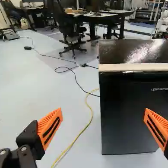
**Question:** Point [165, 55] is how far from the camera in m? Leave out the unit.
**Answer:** 0.4

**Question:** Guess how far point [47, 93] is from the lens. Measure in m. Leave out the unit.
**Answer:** 1.5

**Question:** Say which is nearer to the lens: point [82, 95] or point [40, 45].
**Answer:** point [82, 95]

